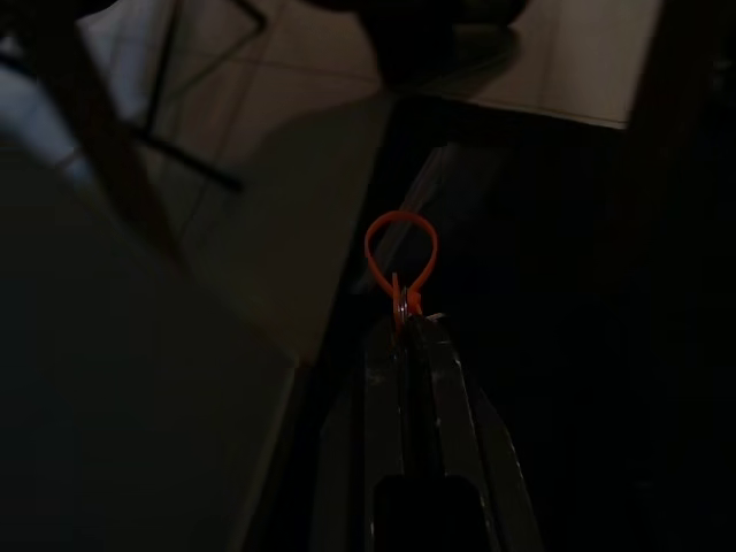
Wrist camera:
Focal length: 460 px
Prompt: Camera distance of the spot at pixel [306, 82]? Tell me briefly.
Response: Maybe 35.5 inches.

Prompt: Identify whichever of the spot at pixel [366, 377] and the spot at pixel [458, 61] lies farther from the camera. Tell me briefly.
Response: Farther: the spot at pixel [458, 61]

Prompt: i need the depth for the spot at pixel [231, 154]
Tell me briefly.
Response: It's about 33.8 inches away.

